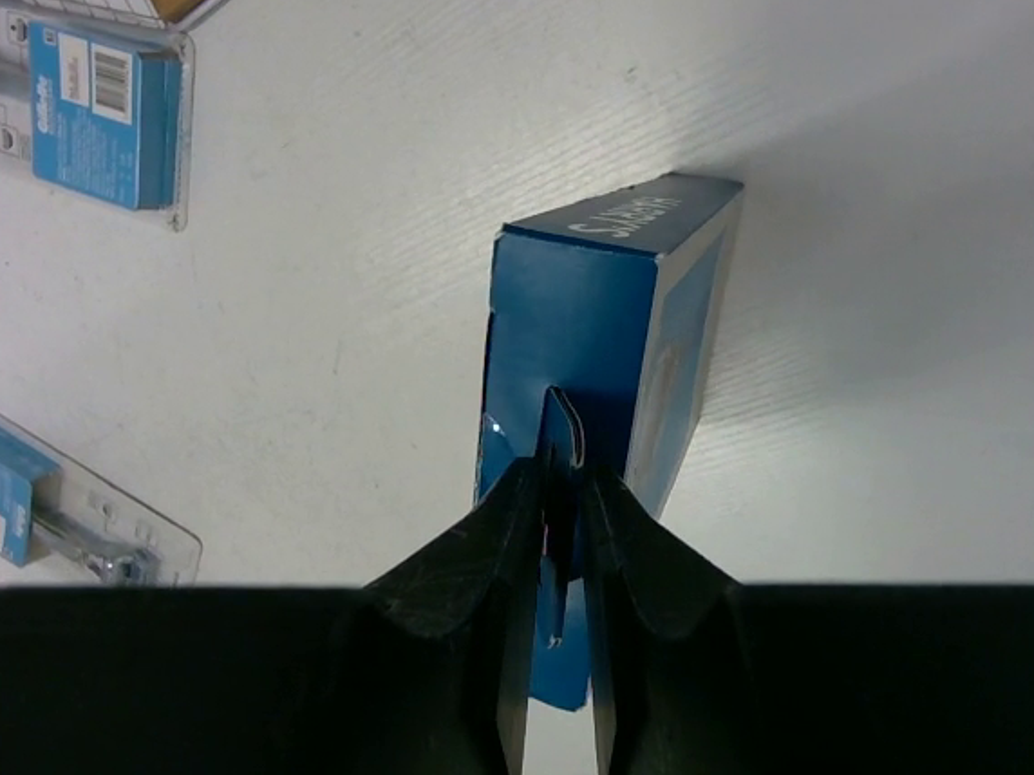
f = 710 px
**What's the range from the camera to the blue box @ (105, 93)? A rough figure will do.**
The camera is 35cm from the blue box @ (105, 93).

**Could you tell me the width of the blue box @ (105, 93)? A rough figure will do.**
Around 8cm across.

